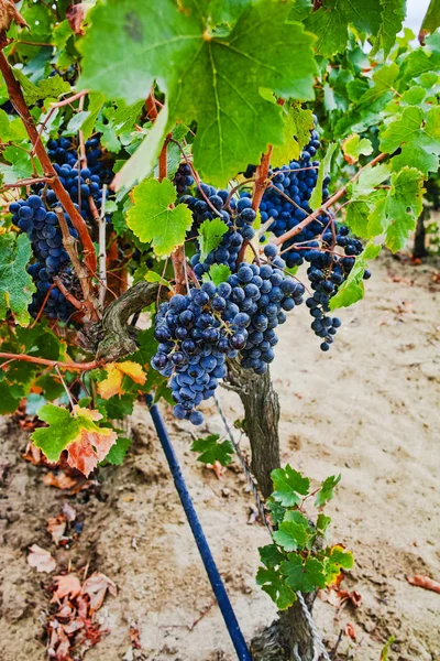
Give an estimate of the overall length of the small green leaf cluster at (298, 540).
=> 174 millimetres
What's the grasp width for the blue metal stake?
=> 15 millimetres
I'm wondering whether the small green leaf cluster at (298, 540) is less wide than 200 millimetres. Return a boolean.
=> True
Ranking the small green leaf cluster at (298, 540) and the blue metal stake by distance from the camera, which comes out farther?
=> The blue metal stake
